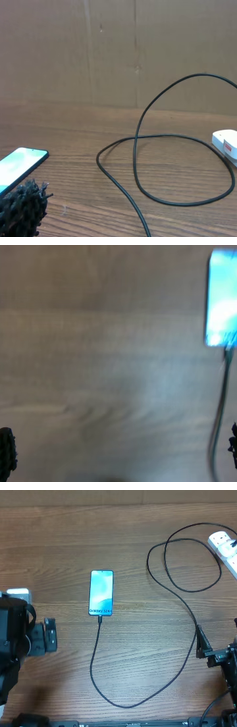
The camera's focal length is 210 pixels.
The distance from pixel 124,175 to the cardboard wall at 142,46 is 361mm.
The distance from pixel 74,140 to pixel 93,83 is 228mm.
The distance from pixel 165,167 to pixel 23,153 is 286mm.
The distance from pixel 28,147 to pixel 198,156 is 367mm.
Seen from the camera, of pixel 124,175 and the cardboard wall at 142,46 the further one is the cardboard wall at 142,46.
